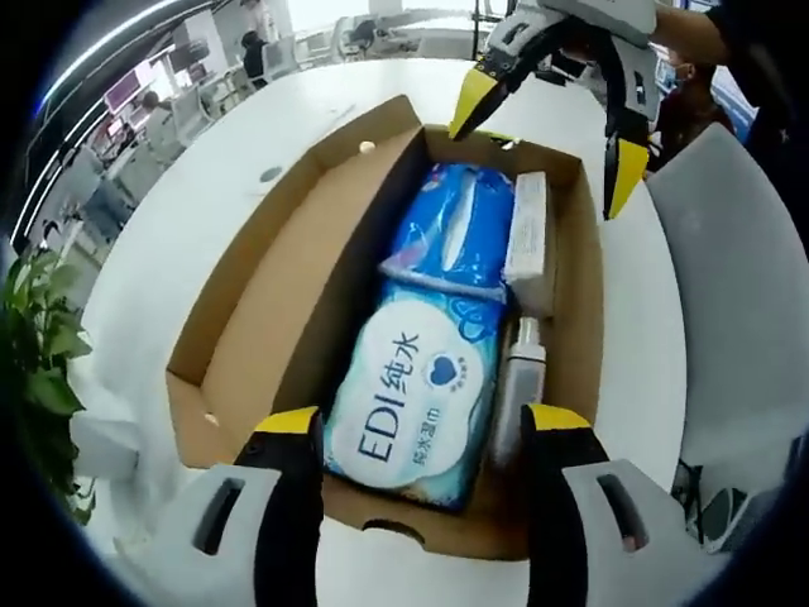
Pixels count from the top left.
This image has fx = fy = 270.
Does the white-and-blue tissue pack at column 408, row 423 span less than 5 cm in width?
no
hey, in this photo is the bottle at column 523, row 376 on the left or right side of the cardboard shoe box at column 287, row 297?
right
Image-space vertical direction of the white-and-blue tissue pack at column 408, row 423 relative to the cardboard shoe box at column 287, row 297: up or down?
down
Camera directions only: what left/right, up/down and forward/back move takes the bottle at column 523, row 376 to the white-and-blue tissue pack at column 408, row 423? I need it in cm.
left 7.7 cm, down 1.2 cm, back 3.6 cm
